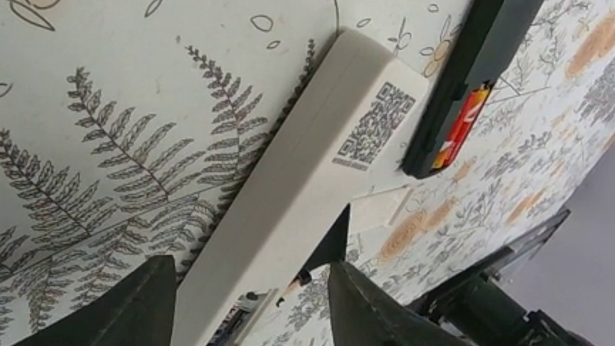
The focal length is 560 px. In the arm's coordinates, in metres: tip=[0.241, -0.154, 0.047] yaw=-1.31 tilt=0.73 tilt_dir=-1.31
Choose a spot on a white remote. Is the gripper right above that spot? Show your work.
White remote: at (296, 170)
Where the gripper would land: (178, 199)
Error right in the image: about 0.032 m
Error up in the image: about 0.004 m
Image right, in the arm's axes = (cos(yaw), sin(yaw)) = (cos(-1.31), sin(-1.31)) = (0.258, -0.966)
Image up, in the arm's axes = (-sin(yaw), cos(yaw)) = (0.966, 0.258)
Move = error right * image right + error up * image up = 0.032 * (0.258, -0.966) + 0.004 * (0.966, 0.258) = (0.012, -0.030) m
Goal = tip + move = (0.241, -0.154) + (0.012, -0.030) = (0.253, -0.184) m
Distance to move = sqrt(0.012^2 + (-0.030)^2) = 0.032 m
Lined up (within 0.02 m)? 0.032 >= 0.02, so no
